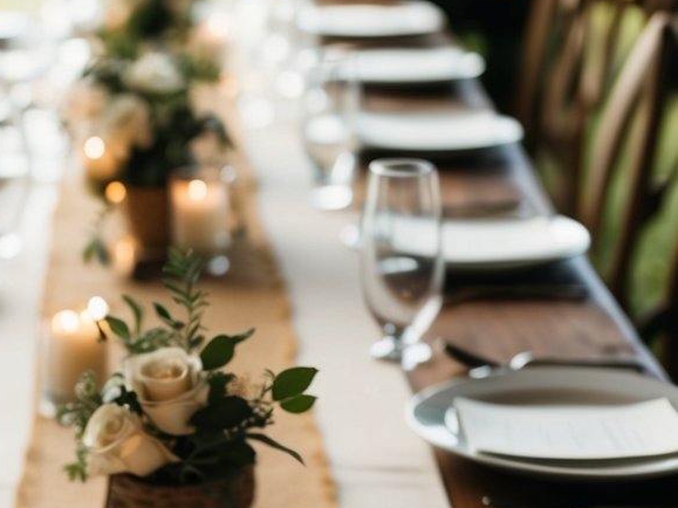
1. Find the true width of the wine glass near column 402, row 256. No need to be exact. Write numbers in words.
seven centimetres
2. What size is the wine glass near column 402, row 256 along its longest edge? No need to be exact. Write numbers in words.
eighteen centimetres
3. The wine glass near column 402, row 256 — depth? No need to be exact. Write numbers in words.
two hundred twelve centimetres
